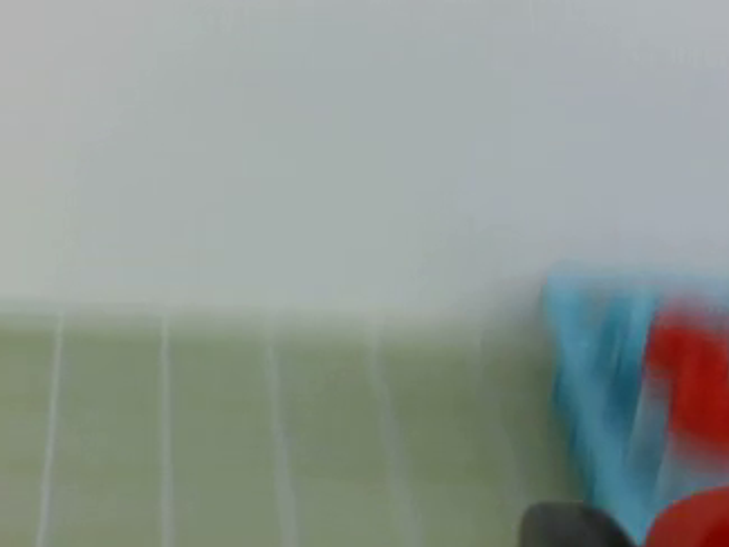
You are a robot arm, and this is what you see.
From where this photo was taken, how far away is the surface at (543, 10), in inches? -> Roughly 24.2 in
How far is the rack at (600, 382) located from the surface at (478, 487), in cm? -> Roughly 7.2 cm
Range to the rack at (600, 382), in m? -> Roughly 0.603 m
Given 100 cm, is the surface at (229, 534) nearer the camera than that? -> Yes
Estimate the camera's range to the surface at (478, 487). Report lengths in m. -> Roughly 0.619 m
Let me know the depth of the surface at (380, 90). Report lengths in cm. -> Roughly 63.2 cm
